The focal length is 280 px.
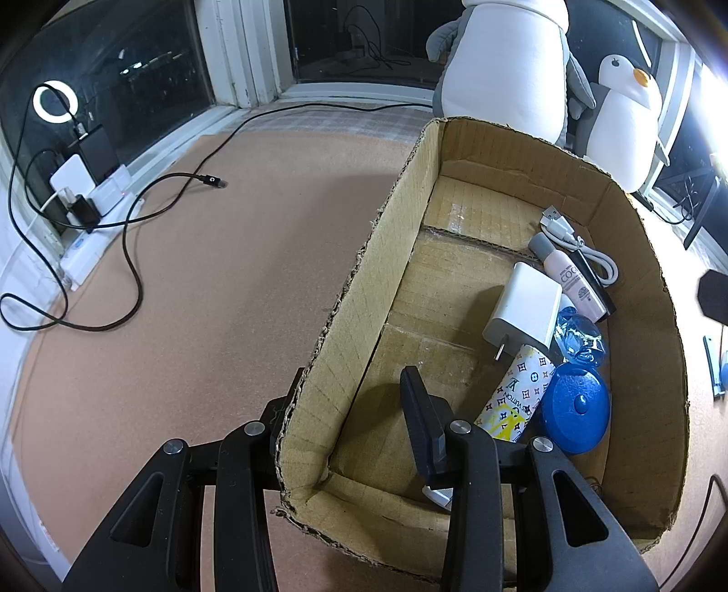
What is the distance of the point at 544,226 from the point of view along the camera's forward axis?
17.3 cm

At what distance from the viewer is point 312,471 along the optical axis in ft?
0.28

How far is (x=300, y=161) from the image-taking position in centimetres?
25.3

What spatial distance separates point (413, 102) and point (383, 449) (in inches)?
17.91

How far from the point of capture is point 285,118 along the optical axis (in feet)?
1.12

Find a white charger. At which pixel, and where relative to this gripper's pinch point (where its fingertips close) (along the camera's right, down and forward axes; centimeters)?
(523, 309), offset (8.3, -3.1, -0.7)

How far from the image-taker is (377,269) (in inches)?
4.49

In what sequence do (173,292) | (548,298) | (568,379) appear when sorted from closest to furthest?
1. (568,379)
2. (548,298)
3. (173,292)

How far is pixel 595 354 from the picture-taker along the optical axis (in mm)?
105

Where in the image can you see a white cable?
(578, 246)

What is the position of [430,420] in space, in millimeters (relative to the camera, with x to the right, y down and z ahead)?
(23, 37, 82)

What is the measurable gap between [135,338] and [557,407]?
0.842 feet

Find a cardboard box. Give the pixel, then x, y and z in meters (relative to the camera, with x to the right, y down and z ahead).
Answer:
(364, 283), at (0.002, -0.007, 0.101)

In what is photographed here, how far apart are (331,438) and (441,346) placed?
0.07m

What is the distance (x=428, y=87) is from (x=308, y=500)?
1.700 feet

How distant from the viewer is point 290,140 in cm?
28.5

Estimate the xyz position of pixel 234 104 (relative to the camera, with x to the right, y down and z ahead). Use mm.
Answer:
(-228, -360, 378)

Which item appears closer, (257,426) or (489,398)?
(257,426)

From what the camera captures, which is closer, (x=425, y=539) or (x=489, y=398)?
(x=425, y=539)

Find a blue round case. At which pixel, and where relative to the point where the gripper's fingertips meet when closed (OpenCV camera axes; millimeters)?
(575, 410), offset (104, 17, -34)

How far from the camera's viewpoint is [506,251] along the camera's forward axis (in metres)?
0.17

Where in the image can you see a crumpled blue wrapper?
[578,337]

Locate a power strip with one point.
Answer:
(86, 246)
